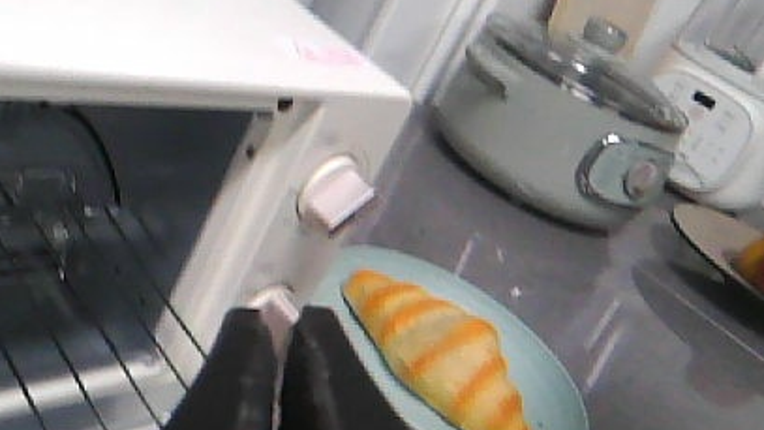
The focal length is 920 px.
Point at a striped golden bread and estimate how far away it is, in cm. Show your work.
Pixel: (440, 348)
Endpoints: (353, 272), (526, 420)
Size in the image = sqrt((526 - 353)^2 + (420 - 272)^2) = 228 px
Real size: about 14.2 cm
Distance from the camera = focal length * real size / size in the image = 920 * 14.2 / 228 = 57.3 cm
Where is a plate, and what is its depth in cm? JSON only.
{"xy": [556, 414], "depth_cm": 61.8}
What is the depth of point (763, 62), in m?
1.173
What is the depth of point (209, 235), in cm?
41.6
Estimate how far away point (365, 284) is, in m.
0.627
